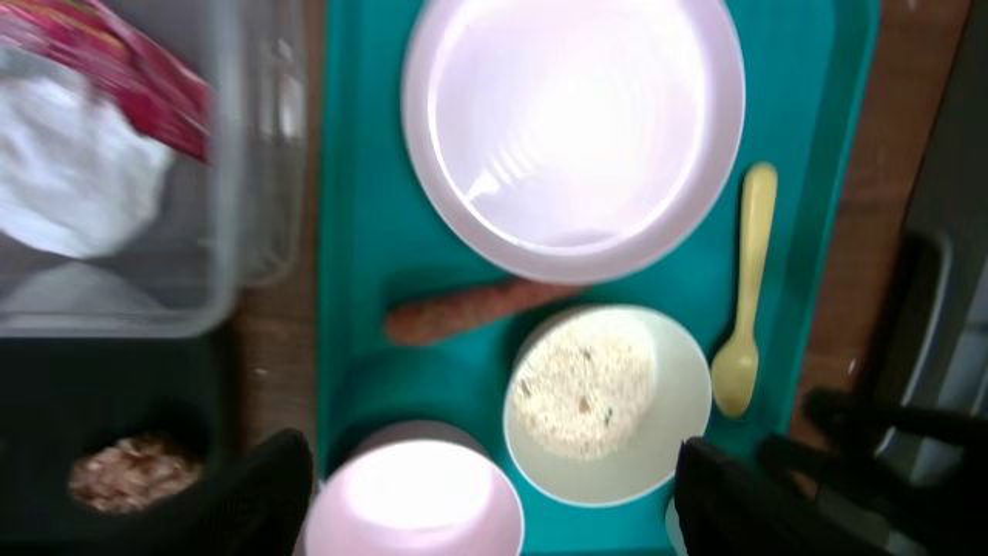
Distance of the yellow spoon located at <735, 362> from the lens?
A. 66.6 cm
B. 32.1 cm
B. 32.1 cm
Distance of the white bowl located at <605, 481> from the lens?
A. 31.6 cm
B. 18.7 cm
A. 31.6 cm
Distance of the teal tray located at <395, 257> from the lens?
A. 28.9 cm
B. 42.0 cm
A. 28.9 cm
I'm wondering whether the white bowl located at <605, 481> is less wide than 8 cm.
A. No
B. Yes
A. No
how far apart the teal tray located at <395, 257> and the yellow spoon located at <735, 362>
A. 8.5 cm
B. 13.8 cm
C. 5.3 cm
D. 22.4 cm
D. 22.4 cm
